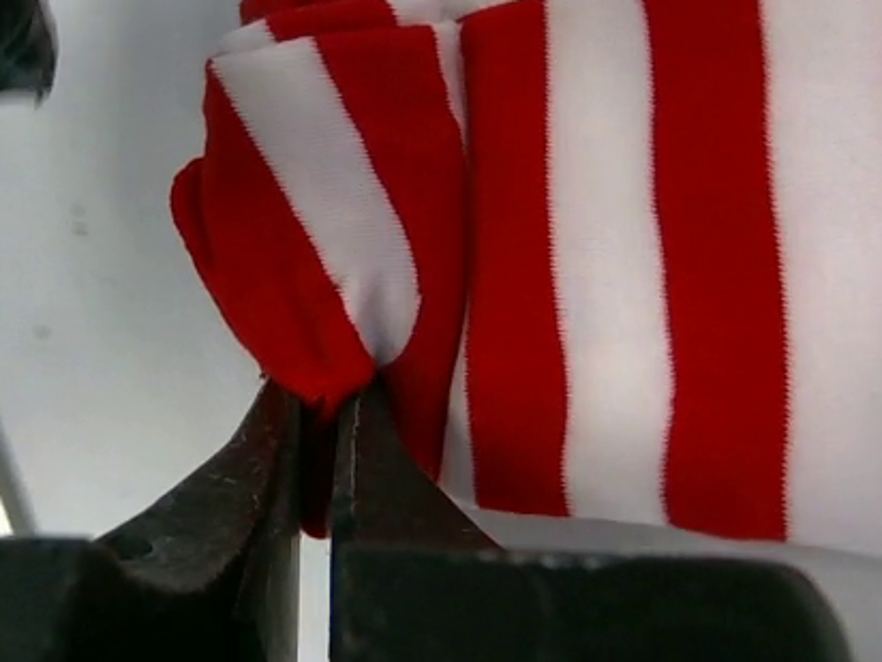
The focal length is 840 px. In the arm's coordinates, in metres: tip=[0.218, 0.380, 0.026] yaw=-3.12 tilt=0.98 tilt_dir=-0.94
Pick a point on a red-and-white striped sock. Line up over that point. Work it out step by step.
Red-and-white striped sock: pixel (731, 215)
Where the gripper would land: (373, 377)
Error right in the image ≈ 0.064 m
Error up in the image ≈ 0.032 m
Image right, in the arm's axes = (cos(yaw), sin(yaw)) = (cos(-3.12), sin(-3.12)) = (-1.000, -0.022)
Image up, in the arm's axes = (-sin(yaw), cos(yaw)) = (0.022, -1.000)
Move = error right * image right + error up * image up = 0.064 * (-1.000, -0.022) + 0.032 * (0.022, -1.000) = (-0.063, -0.033) m
Goal = tip + move = (0.218, 0.380) + (-0.063, -0.033) = (0.155, 0.347) m
Distance to move = sqrt((-0.063)^2 + (-0.033)^2) = 0.071 m
Lined up to begin with (within 0.02 m)? 0.071 >= 0.02, so no
